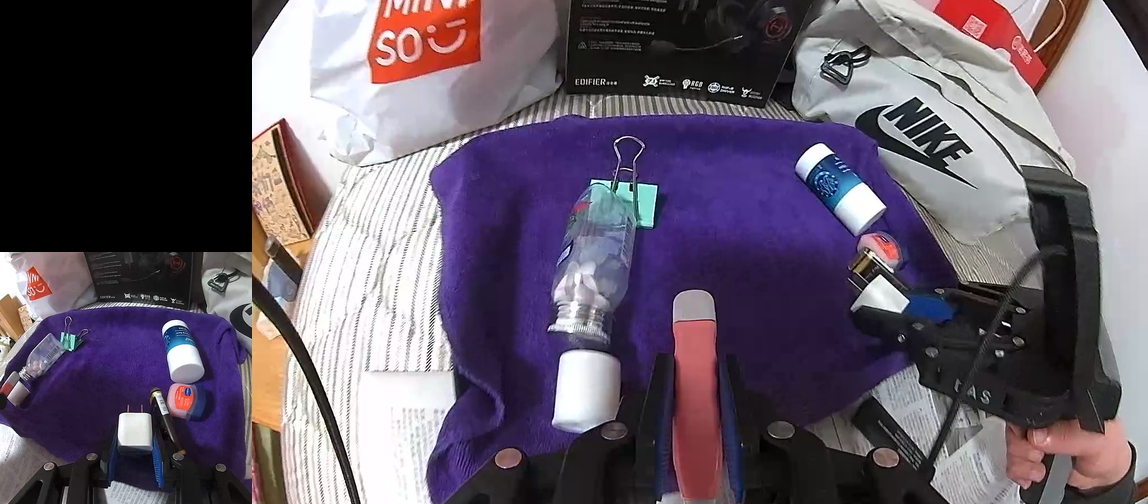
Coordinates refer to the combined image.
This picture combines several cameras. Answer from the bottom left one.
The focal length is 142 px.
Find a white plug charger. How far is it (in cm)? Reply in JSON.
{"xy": [135, 433], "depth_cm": 10.3}
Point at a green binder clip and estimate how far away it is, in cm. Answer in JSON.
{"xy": [71, 342], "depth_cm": 19.3}
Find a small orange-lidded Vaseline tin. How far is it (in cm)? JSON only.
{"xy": [185, 401], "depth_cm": 11.9}
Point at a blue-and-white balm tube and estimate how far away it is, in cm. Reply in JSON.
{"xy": [180, 352], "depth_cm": 12.9}
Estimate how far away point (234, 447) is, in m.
0.09
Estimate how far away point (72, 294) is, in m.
0.24
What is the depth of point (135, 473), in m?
0.11
